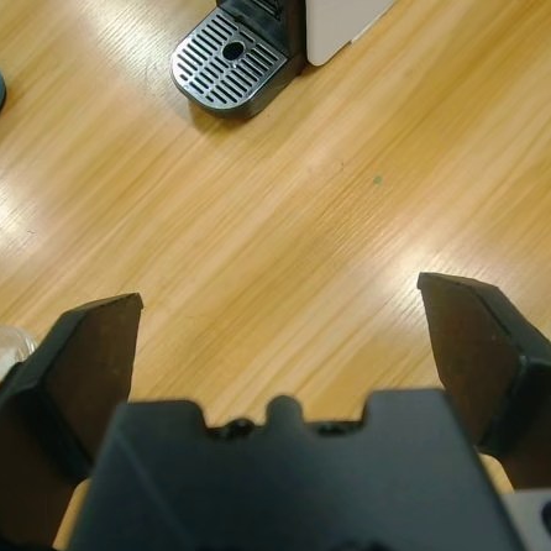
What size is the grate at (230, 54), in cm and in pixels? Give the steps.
Actual span ≈ 7.6 cm
Edges: (191, 98), (253, 31)
Span in pixels = √((253 - 191)² + (98 - 31)²) = 91 px
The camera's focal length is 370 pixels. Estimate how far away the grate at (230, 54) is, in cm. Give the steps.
Depth = focal length · actual span / span in pixels = 370 · 7.6 / 91 = 30.9 cm
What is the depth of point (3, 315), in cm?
31.2
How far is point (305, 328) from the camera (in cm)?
29.1
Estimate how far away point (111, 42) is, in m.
0.343
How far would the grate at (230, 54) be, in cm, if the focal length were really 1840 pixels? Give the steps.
Depth = focal length · actual span / span in pixels = 1840 · 7.6 / 91 = 153.7 cm
